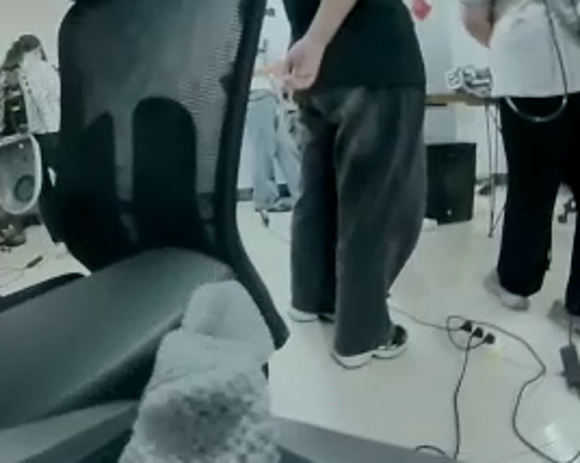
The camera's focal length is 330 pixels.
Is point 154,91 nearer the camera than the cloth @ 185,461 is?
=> no
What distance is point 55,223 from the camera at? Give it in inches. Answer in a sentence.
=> The distance from the camera to point 55,223 is 18.8 inches.
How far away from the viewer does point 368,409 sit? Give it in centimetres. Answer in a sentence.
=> From the viewpoint of this photo, point 368,409 is 83.4 centimetres away.
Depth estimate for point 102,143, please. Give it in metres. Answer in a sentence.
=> Measured from the camera, point 102,143 is 0.406 metres away.
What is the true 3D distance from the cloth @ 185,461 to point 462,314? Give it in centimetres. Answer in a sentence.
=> From the cloth @ 185,461 to point 462,314 it is 133.0 centimetres.
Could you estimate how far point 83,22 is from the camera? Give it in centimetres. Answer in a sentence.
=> Point 83,22 is at a depth of 37.6 centimetres.
